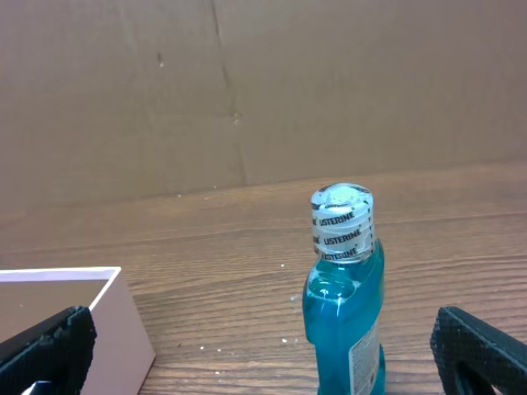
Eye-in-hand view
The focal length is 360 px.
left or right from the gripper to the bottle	Right.
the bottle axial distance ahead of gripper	2.7 inches.
